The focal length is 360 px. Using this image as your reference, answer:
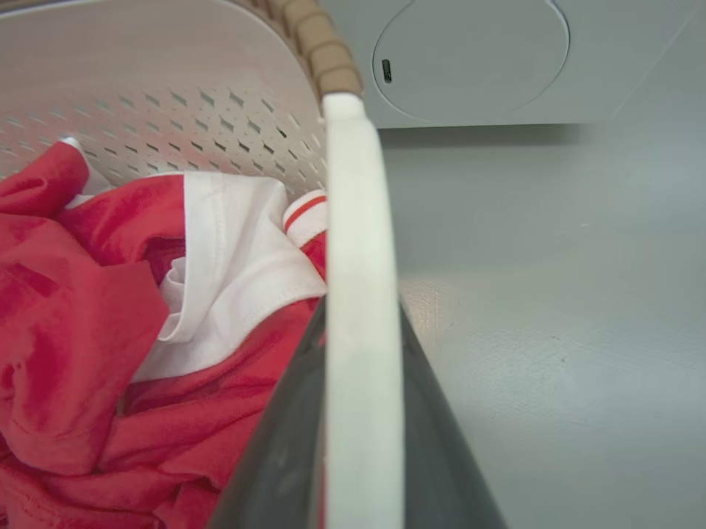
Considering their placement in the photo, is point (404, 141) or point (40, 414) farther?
point (404, 141)

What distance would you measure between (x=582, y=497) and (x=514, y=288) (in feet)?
0.38

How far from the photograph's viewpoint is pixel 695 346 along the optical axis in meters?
0.18

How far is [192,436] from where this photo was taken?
0.480 ft

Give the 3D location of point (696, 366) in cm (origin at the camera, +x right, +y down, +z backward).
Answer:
(18.3, 5.4, -17.5)

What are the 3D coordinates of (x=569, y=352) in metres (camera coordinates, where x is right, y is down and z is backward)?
(0.121, 0.049, -0.192)

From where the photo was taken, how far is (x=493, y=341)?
20.3cm

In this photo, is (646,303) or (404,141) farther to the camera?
(404,141)

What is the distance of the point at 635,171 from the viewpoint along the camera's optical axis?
0.693 feet

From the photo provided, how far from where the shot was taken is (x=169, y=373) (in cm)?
15.8

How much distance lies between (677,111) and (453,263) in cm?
16.8

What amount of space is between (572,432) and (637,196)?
0.469 feet

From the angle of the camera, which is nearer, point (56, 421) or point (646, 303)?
point (56, 421)

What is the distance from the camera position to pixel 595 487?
0.17 m

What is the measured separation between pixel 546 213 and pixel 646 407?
0.394 ft

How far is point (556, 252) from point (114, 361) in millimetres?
230

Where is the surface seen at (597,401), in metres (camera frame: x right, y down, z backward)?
(0.131, 0.073, -0.180)

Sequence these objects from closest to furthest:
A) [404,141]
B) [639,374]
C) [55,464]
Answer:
[55,464] → [639,374] → [404,141]

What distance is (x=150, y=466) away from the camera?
14.2 cm

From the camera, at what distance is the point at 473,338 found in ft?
0.68

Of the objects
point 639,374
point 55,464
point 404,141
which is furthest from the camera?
point 404,141

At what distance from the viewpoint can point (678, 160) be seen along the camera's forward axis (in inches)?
8.15

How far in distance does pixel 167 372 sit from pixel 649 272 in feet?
0.84
